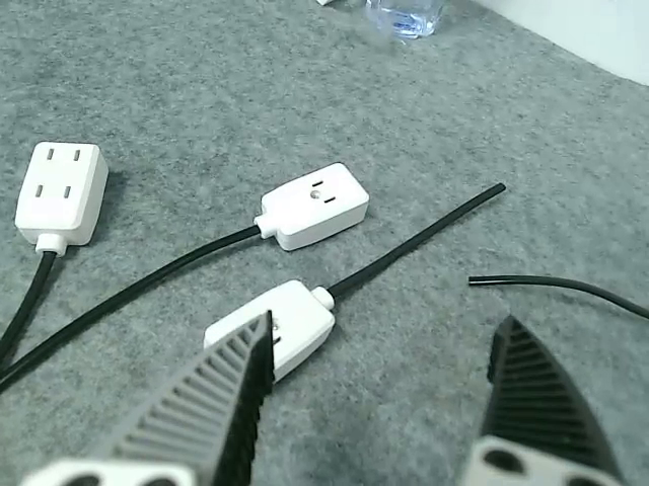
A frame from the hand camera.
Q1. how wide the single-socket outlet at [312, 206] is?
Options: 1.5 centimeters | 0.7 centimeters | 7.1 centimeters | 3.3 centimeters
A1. 3.3 centimeters

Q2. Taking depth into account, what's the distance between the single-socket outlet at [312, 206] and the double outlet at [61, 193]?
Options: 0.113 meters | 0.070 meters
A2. 0.113 meters

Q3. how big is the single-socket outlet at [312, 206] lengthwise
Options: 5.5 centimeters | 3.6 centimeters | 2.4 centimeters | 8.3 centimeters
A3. 5.5 centimeters

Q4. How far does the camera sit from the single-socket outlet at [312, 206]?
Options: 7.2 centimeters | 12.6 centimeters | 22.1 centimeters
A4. 22.1 centimeters

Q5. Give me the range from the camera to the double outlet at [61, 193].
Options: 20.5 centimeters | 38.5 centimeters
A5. 20.5 centimeters

